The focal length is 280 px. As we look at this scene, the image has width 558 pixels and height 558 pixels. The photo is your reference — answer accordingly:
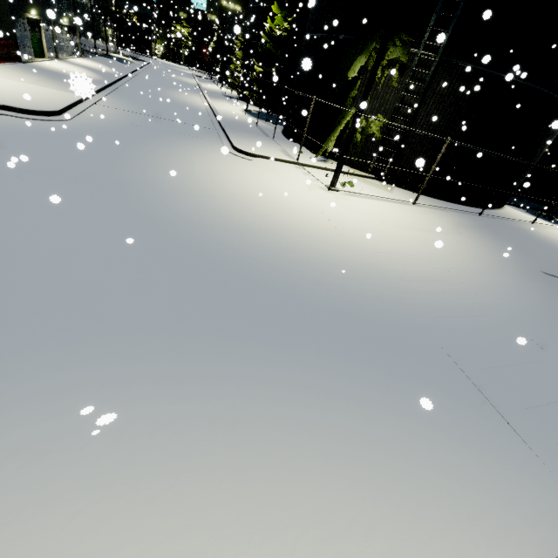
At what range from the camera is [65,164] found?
27.0 feet

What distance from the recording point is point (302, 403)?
389 cm

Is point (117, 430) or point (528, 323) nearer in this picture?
point (117, 430)

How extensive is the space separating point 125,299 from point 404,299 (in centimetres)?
598

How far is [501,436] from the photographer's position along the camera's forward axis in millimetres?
4262

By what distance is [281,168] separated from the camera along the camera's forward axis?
13492 millimetres

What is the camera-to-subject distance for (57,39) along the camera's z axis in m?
24.6

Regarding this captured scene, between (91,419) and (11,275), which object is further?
(11,275)

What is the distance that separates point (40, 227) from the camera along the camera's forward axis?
559cm

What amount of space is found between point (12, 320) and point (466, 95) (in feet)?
61.9

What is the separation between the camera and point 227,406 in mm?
3592

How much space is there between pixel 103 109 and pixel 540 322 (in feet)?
67.3

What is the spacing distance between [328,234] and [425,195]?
1115 cm

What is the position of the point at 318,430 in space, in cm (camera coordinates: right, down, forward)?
(52, 197, 364)

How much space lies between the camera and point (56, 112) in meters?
11.5

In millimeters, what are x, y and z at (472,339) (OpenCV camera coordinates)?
(4237, 1329, 6121)

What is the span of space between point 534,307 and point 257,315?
8545mm

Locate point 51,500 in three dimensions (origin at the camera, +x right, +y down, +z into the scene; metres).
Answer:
(-2.05, 1.99, 2.51)

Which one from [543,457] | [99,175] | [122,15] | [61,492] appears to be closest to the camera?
[61,492]

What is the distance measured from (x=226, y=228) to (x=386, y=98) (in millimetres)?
13154

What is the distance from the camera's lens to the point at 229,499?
2.83 meters

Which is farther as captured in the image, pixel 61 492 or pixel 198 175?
pixel 198 175

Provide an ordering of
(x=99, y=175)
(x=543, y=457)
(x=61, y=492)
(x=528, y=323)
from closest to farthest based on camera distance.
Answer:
(x=61, y=492)
(x=543, y=457)
(x=528, y=323)
(x=99, y=175)
